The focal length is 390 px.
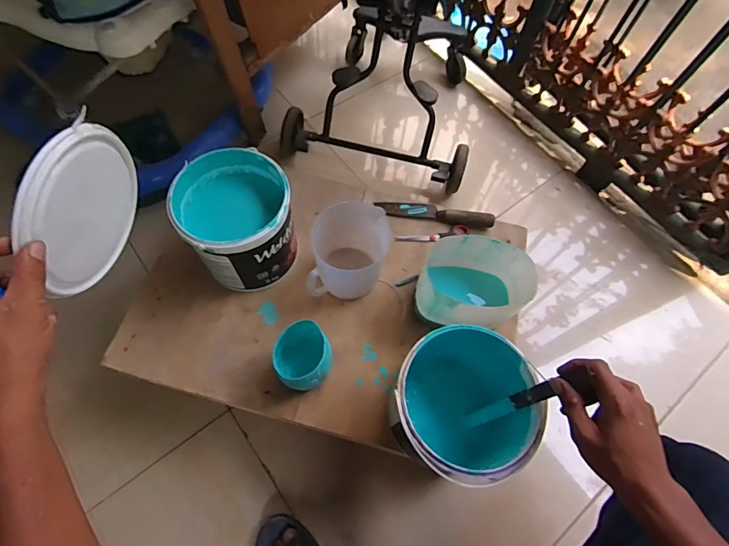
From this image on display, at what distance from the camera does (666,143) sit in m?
0.933

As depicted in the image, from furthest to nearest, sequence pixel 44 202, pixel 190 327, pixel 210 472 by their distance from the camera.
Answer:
pixel 210 472 > pixel 190 327 > pixel 44 202

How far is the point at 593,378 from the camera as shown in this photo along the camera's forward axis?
42.0 centimetres

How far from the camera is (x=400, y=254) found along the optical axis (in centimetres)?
76.2

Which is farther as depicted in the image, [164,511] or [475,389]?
[164,511]

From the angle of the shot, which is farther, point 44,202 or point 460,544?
point 460,544

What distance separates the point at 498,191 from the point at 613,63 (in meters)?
0.552

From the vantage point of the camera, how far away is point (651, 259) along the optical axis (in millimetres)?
1185

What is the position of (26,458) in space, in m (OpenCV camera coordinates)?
(-0.253, 0.139, 0.294)

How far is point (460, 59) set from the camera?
1183mm

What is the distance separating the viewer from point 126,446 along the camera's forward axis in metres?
0.763

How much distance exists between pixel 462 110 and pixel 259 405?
123.8 centimetres

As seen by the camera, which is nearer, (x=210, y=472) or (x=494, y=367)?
(x=494, y=367)

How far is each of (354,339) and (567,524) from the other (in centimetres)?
55.2

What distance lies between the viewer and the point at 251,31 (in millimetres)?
881

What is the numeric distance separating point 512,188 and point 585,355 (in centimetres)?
71.5

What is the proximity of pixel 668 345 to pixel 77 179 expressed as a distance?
1159 millimetres

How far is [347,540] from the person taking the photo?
29.08 inches

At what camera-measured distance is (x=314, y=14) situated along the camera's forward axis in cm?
100.1

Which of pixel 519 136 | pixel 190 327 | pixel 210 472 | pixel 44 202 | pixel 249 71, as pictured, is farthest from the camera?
pixel 519 136

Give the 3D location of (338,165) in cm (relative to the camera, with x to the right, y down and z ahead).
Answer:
(-7.3, -30.3, 110.4)

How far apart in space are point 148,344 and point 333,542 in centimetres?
50.0

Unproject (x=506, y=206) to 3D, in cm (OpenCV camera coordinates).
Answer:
(54.1, -25.2, 149.5)
